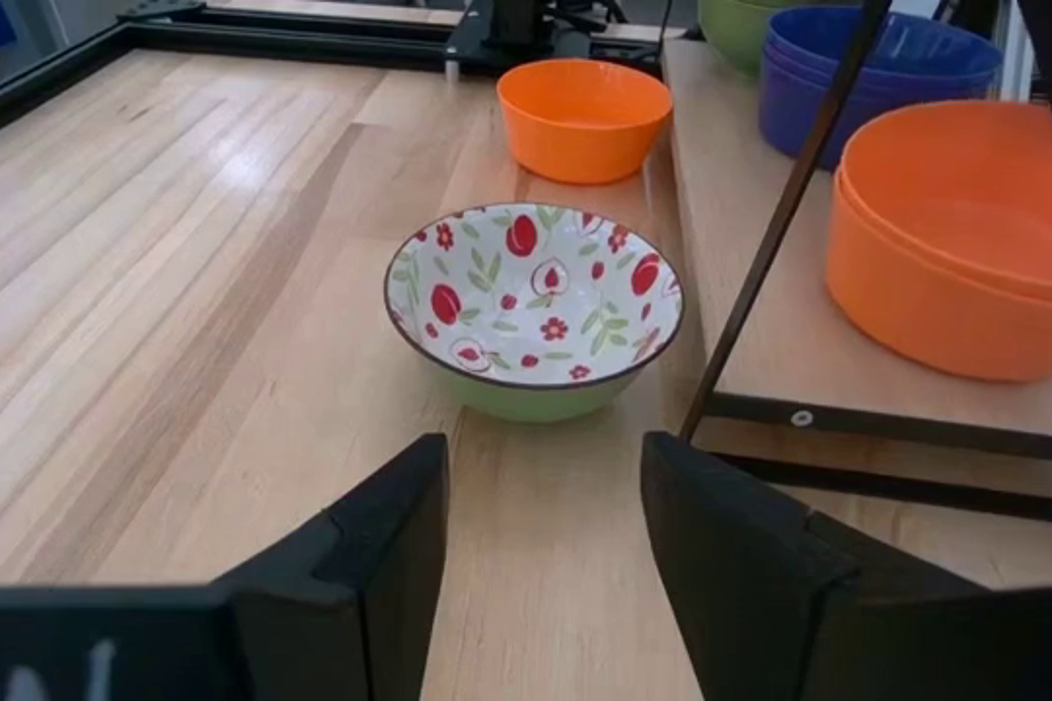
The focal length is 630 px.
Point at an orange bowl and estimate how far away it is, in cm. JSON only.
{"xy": [589, 108], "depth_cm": 47.0}
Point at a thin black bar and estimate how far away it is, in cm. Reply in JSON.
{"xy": [978, 499], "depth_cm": 25.2}
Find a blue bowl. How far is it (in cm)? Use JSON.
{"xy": [926, 51], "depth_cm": 36.3}
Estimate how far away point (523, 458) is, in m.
0.261
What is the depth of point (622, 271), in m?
0.287
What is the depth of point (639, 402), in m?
0.285
